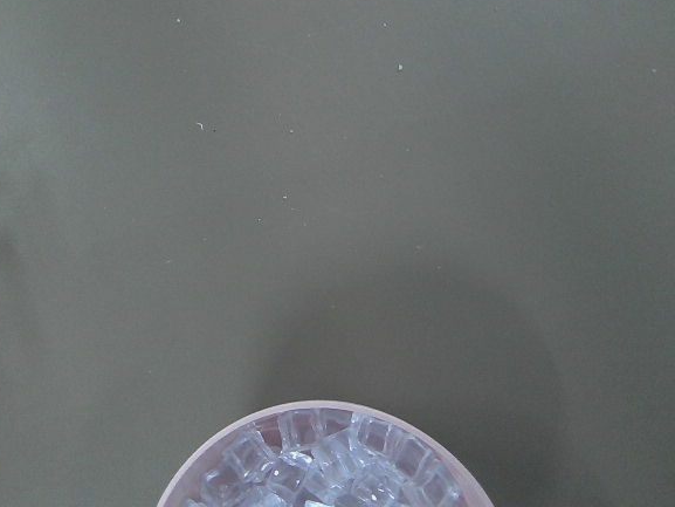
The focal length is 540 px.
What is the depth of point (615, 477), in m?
0.356
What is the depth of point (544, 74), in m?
0.386
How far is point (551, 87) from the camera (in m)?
0.384
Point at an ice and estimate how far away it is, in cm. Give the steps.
Location: (249, 454)
Opposite edges: (235, 471), (266, 444)
Span in the image = sqrt((266 - 235)^2 + (471 - 444)^2) = 41 px
Actual span ≈ 2.4 cm
Depth = focal length * actual span / span in the image = 540 * 2.4 / 41 = 31.6 cm
